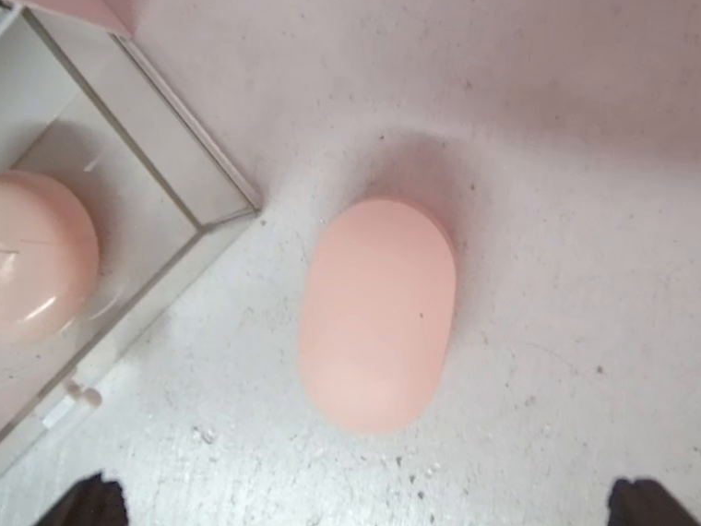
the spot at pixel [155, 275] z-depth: 0.208 m.
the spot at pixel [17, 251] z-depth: 0.190 m.
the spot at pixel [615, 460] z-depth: 0.187 m.
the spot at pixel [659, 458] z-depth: 0.184 m.
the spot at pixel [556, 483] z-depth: 0.191 m.
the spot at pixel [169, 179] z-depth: 0.202 m.
